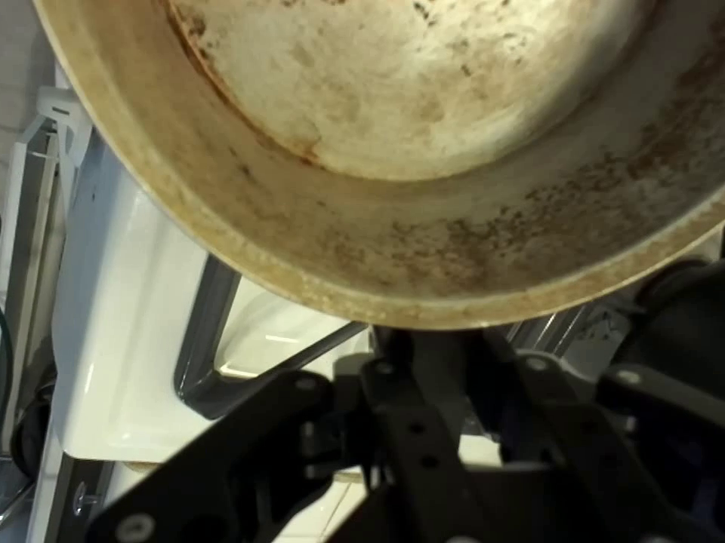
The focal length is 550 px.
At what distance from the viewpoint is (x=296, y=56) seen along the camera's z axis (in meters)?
0.138

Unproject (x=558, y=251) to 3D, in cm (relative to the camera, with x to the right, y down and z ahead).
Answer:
(4.5, -0.5, 13.0)

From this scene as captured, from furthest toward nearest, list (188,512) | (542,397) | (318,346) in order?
(318,346), (542,397), (188,512)

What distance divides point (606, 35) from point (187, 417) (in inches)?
10.95

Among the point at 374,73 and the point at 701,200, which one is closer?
the point at 701,200

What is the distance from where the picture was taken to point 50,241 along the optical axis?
35.14 inches

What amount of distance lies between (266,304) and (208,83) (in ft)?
0.661

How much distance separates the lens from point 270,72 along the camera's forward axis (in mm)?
138

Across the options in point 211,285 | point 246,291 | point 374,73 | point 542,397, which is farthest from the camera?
point 246,291

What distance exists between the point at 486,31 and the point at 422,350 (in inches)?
3.27

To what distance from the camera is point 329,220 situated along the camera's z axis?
0.133 metres

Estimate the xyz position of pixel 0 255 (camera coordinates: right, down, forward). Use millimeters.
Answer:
(-538, -24, 793)

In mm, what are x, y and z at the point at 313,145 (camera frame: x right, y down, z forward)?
(-13, -34, 148)

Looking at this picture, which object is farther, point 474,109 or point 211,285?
point 211,285

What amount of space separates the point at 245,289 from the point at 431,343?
0.182m

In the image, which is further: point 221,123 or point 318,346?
point 318,346

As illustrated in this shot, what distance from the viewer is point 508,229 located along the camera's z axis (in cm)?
14.0

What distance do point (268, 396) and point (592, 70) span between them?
0.119 m

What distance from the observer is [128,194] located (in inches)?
9.64

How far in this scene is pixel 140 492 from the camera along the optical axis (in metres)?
0.086

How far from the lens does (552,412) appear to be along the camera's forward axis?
103 millimetres

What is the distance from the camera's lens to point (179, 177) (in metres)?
0.099
